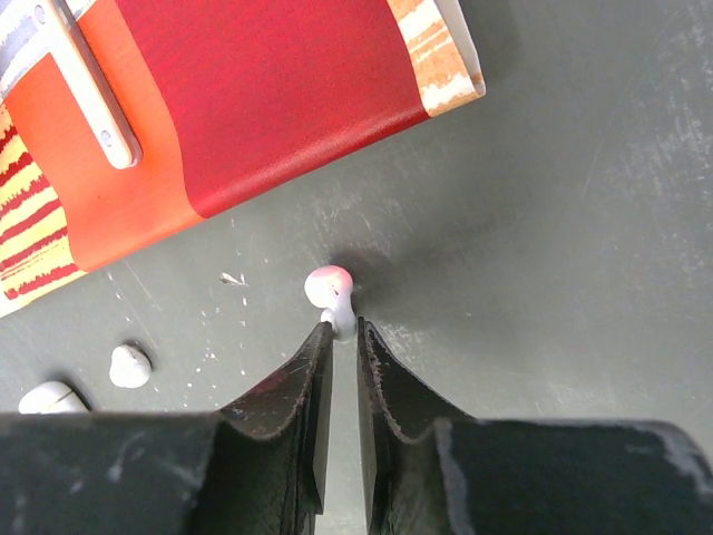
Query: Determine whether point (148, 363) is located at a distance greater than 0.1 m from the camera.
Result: yes
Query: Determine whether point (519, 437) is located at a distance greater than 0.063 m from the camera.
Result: no
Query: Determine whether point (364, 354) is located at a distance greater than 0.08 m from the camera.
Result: yes
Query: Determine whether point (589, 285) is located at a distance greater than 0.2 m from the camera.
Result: no
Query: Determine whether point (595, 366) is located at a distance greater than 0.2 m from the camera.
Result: no
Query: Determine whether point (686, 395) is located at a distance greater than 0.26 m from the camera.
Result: no
